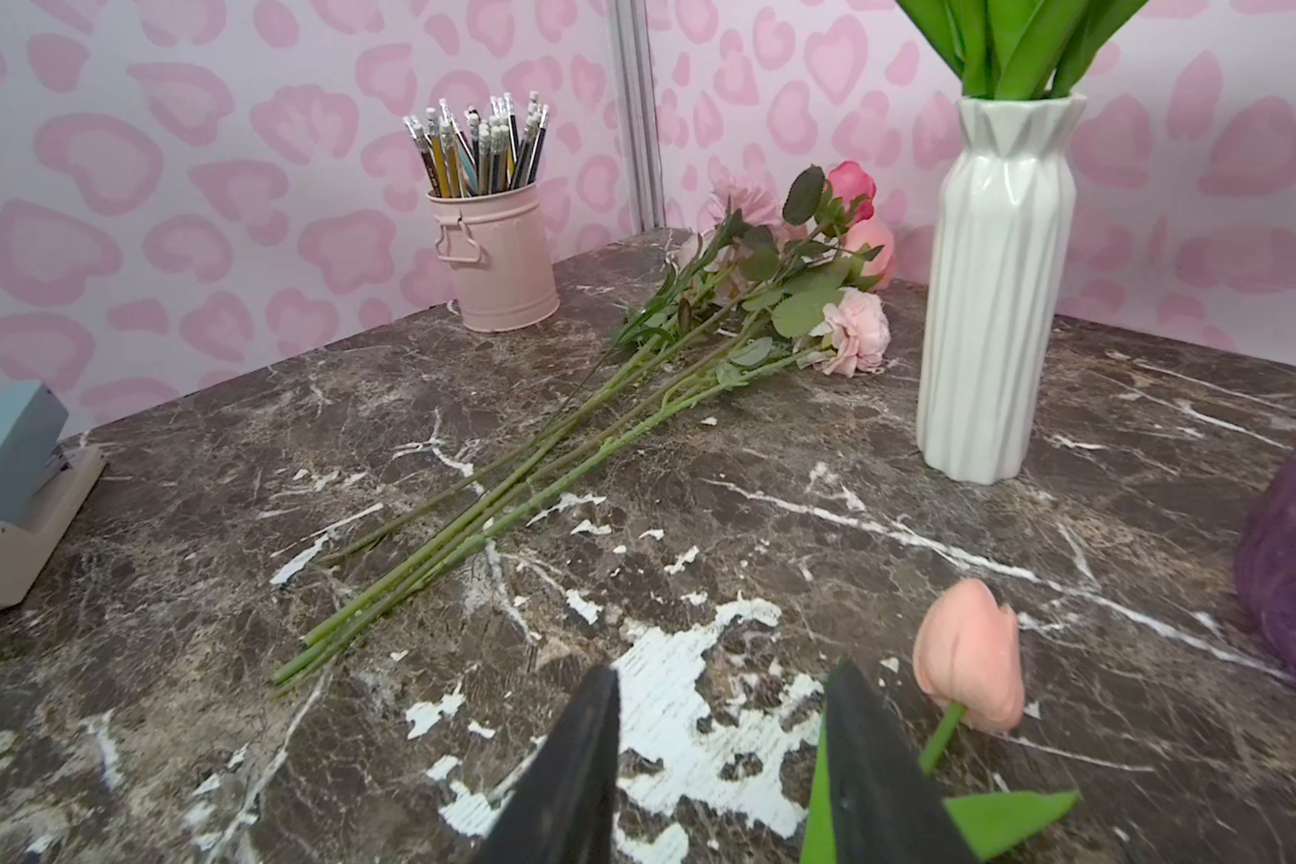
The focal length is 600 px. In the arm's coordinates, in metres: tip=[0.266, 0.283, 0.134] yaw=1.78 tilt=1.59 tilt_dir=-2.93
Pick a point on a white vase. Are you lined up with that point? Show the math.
White vase: pixel (1004, 207)
Going straight down, the gripper lands: below the image
Error right in the image ≈ 0.126 m
Error up in the image ≈ 0.200 m
Image right, in the arm's axes = (cos(yaw), sin(yaw)) = (cos(1.78), sin(1.78)) = (-0.208, 0.978)
Image up, in the arm's axes = (-sin(yaw), cos(yaw)) = (-0.978, -0.208)
Move = error right × image right + error up × image up = 0.126 × (-0.208, 0.978) + 0.200 × (-0.978, -0.208) = (-0.222, 0.082) m
New position = tip + move = (0.266, 0.283) + (-0.222, 0.082) = (0.044, 0.365) m
Length of the move = √((-0.222)² + 0.082²) = 0.237 m
Lined up (within 0.02 m)? 0.237 ≥ 0.02, so no
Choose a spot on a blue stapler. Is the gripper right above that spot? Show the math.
Blue stapler: pixel (20, 493)
Going straight down, the gripper lands: below the image
Error right in the image ≈ -0.391 m
Error up in the image ≈ 0.195 m
Image right, in the arm's axes = (cos(yaw), sin(yaw)) = (cos(1.78), sin(1.78)) = (-0.208, 0.978)
Image up, in the arm's axes = (-sin(yaw), cos(yaw)) = (-0.978, -0.208)
Move = error right × image right + error up × image up = -0.391 × (-0.208, 0.978) + 0.195 × (-0.978, -0.208) = (-0.109, -0.423) m
New position = tip + move = (0.266, 0.283) + (-0.109, -0.423) = (0.157, -0.140) m
Length of the move = √((-0.109)² + (-0.423)²) = 0.437 m
Lined up (within 0.02 m)? 0.437 ≥ 0.02, so no
